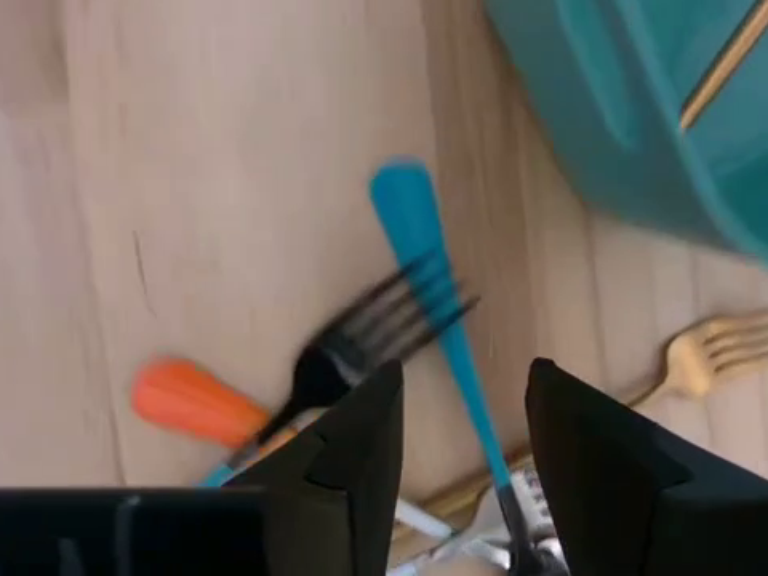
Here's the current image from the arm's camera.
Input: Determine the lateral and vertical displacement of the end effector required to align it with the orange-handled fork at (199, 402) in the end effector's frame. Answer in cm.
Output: left: 8 / down: 3
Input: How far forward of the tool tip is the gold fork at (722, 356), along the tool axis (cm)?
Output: 7
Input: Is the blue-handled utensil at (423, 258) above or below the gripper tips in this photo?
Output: above
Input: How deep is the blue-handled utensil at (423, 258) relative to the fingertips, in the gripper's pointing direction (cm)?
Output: 7
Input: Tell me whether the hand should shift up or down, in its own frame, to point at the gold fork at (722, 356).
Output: down
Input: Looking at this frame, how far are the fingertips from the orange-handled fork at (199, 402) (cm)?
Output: 10
